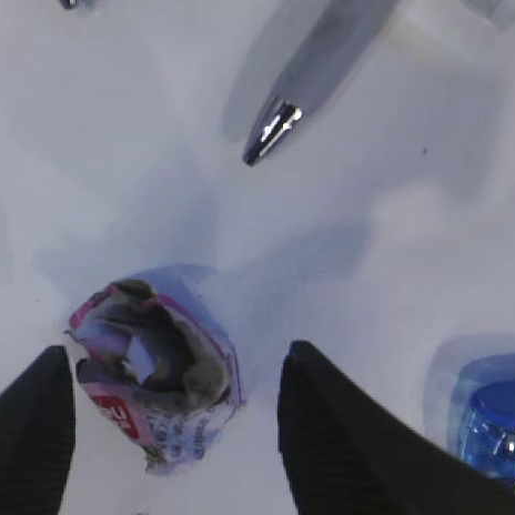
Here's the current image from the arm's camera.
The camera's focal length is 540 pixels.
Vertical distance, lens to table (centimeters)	13.1
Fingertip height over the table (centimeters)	2.6
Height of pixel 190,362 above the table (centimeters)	2.5
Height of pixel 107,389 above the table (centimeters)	1.5
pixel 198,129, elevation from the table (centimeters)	0.0
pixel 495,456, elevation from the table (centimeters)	1.6
